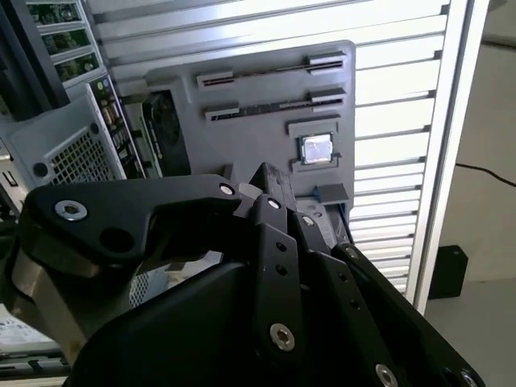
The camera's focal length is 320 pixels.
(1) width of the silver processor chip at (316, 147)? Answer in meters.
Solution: about 0.034 meters
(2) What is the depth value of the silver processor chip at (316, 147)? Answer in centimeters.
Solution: about 35.7 centimeters
